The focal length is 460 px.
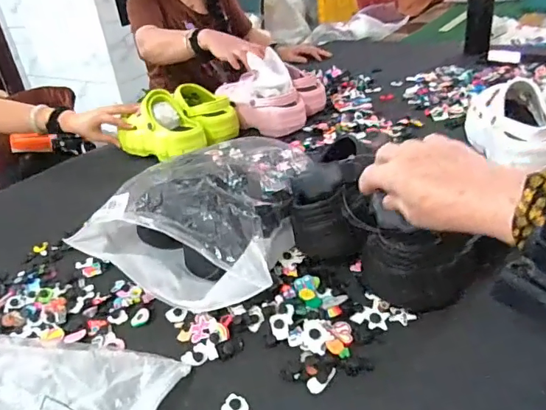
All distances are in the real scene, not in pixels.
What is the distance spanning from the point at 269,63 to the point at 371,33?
156.6cm

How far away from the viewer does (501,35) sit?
1650 millimetres

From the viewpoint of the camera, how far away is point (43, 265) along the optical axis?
69.3cm

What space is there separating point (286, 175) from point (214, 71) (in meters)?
1.015

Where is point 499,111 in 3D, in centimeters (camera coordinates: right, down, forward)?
(37.0, -15.6, 80.3)

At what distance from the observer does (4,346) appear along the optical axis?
53.5 cm

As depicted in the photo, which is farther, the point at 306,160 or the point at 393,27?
the point at 393,27

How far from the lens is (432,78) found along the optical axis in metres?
1.249

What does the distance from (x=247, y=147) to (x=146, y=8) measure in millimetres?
870

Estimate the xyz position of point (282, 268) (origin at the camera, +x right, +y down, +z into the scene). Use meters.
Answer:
(0.010, 0.084, 0.620)

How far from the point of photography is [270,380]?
0.486 metres

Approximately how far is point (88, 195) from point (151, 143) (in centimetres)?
17.3

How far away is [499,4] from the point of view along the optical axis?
7.881 feet

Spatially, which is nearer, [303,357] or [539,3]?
[303,357]

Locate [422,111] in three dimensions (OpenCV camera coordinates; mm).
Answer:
(328, -210, 1062)

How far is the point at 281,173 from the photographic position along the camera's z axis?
2.247 feet

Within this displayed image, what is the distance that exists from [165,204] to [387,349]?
12.58 inches

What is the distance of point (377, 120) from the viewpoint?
1044 millimetres

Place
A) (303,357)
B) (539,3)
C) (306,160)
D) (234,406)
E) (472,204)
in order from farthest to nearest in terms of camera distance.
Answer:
(539,3)
(306,160)
(303,357)
(234,406)
(472,204)

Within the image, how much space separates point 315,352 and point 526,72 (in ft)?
3.262

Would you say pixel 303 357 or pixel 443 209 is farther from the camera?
pixel 303 357

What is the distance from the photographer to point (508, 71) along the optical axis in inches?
46.22

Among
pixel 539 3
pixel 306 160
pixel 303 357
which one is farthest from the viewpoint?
pixel 539 3
